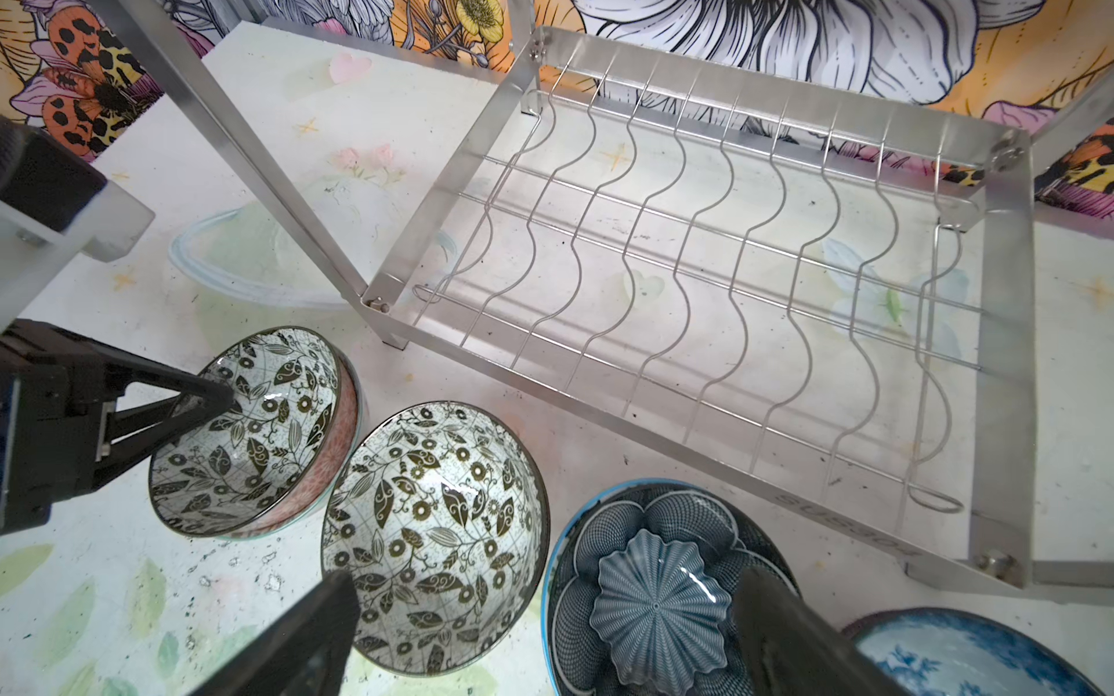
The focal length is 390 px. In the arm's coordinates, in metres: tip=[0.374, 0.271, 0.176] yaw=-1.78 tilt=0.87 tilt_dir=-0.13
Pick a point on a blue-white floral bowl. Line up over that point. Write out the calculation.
Blue-white floral bowl: at (941, 651)
Going straight down, the gripper lands at: (559, 568)
Gap right in the image ≈ 0.174 m
Gap up in the image ≈ -0.034 m
Image right, in the arm's axes = (cos(yaw), sin(yaw)) = (cos(-1.78), sin(-1.78)) = (-0.208, -0.978)
Image up, in the arm's axes = (-sin(yaw), cos(yaw)) = (0.978, -0.208)
Move = gap right * image right + gap up * image up = 0.174 * (-0.208, -0.978) + (-0.034) * (0.978, -0.208) = (-0.069, -0.163) m
New position = tip + move = (0.374, 0.271) + (-0.069, -0.163) = (0.305, 0.108) m
Distance to move = sqrt((-0.069)^2 + (-0.163)^2) = 0.177 m
Lined up already (within 0.02 m)? 0.177 >= 0.02, so no
